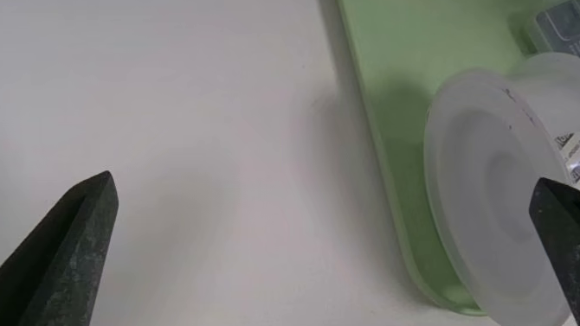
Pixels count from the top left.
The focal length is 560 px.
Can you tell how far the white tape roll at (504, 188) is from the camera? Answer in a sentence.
The white tape roll at (504, 188) appears at a camera distance of 223 millimeters.
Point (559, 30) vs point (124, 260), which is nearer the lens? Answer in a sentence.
Between point (559, 30) and point (124, 260), the one more in the foreground is point (124, 260).
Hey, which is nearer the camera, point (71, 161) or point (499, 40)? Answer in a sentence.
In this photo, of point (71, 161) and point (499, 40), the one closer to the camera is point (71, 161).
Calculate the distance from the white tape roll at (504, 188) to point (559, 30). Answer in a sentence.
Measured point to point, the white tape roll at (504, 188) and point (559, 30) are 114 millimeters apart.
